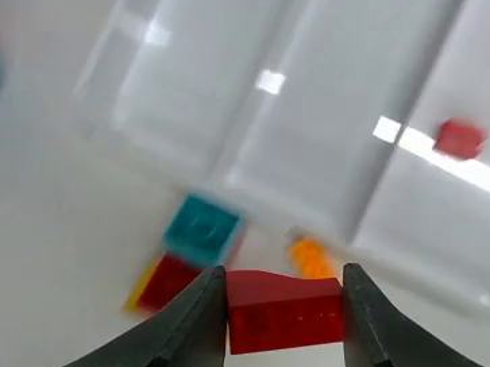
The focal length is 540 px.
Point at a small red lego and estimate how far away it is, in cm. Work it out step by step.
Pixel: (459, 136)
Endpoints: (438, 132), (482, 146)
Size in pixels = sqrt((482 - 438)^2 + (146 - 132)^2) = 46 px
True size ≈ 2.5 cm
Distance = focal length * true size / size in pixels = 540 * 2.5 / 46 = 29.3 cm
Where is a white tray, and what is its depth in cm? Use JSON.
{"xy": [304, 24], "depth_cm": 30.2}
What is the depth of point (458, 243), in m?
0.30
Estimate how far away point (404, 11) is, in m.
0.30
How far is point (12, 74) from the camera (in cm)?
32.2
